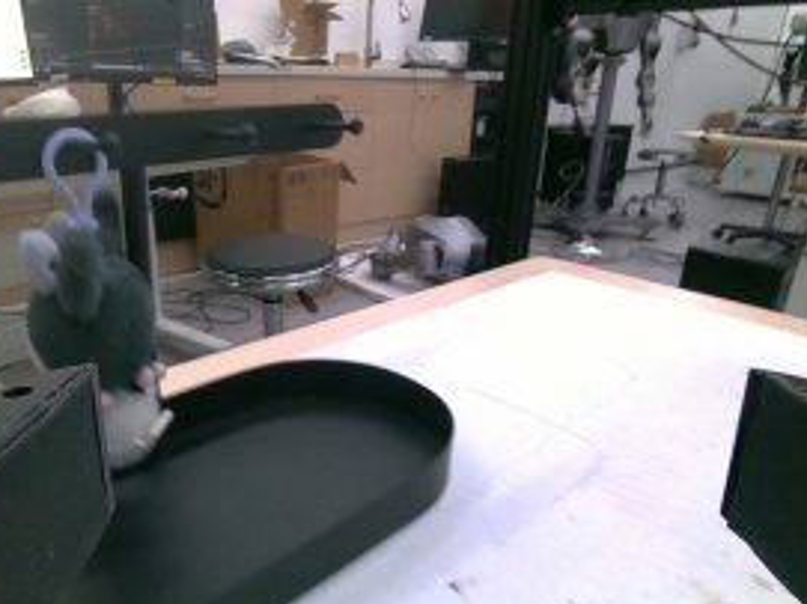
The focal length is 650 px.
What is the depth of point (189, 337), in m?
2.026
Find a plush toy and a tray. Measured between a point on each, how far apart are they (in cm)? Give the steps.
Plush toy: pixel (90, 307), depth ≈ 27.6 cm
Tray: pixel (296, 465), depth ≈ 37.7 cm
Gap in the image plane ≈ 11.7 cm
Depth gap = 37.7 - 27.6 = 10.1 cm
Straight-line distance = sqrt(gap in the image plane^2 + depth gap^2) = sqrt(11.7^2 + 10.1^2) = 15.5 cm
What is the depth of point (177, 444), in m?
0.391
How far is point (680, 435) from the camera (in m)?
0.421
